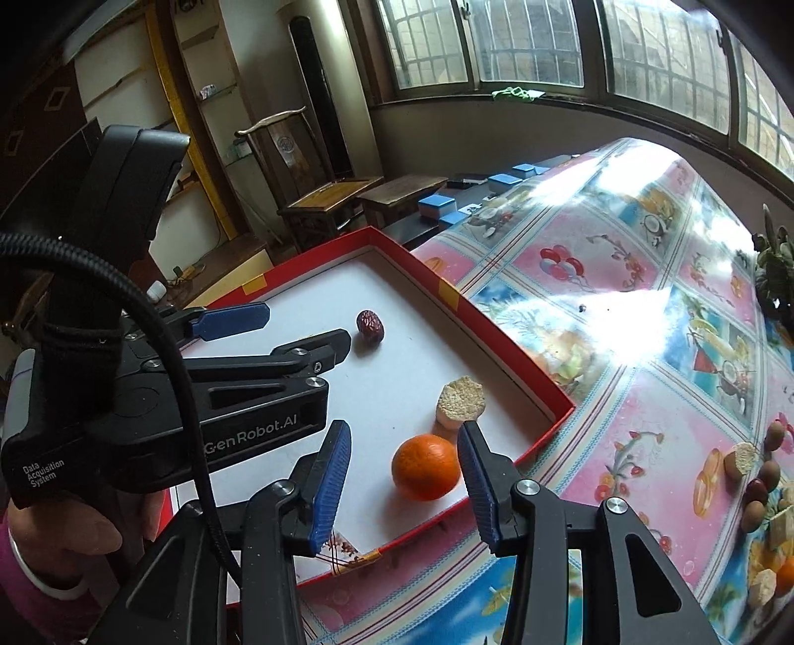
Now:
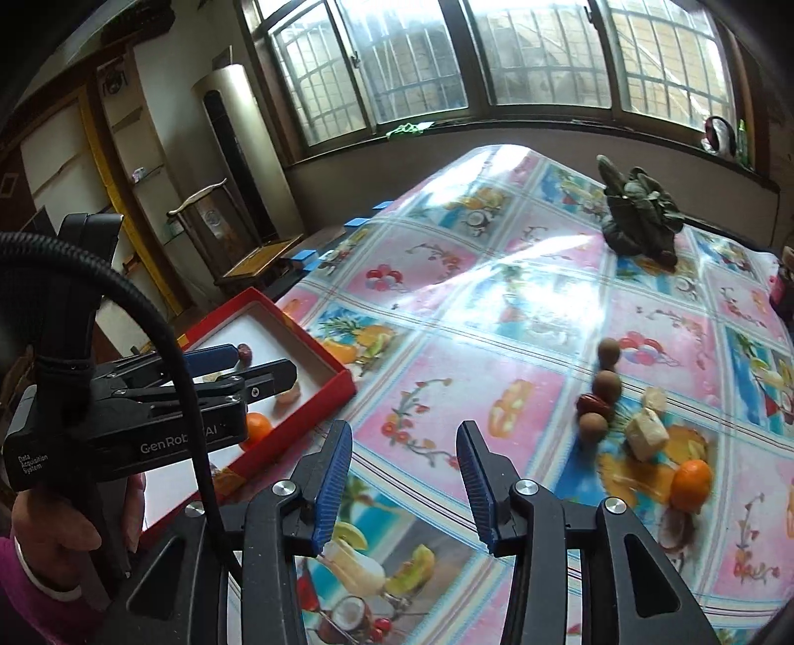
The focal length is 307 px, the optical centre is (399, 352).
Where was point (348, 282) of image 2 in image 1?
[516, 255]
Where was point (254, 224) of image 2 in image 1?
[330, 157]
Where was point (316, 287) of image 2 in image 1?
[470, 249]
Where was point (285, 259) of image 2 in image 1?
[361, 199]
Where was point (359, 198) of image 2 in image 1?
[449, 152]
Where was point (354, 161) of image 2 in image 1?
[450, 113]
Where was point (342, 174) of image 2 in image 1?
[435, 124]
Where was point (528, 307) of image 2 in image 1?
[715, 358]
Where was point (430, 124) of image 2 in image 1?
[540, 94]
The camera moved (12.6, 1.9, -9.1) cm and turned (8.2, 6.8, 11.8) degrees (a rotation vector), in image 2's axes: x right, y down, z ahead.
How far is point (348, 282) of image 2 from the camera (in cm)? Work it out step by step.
Same point in image 1: (516, 255)
Lens distortion: too large to triangulate
Estimated depth ≈ 38.0 cm
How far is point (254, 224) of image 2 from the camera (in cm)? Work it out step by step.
Same point in image 1: (330, 157)
Lens distortion: too large to triangulate
Estimated depth ≈ 167.3 cm
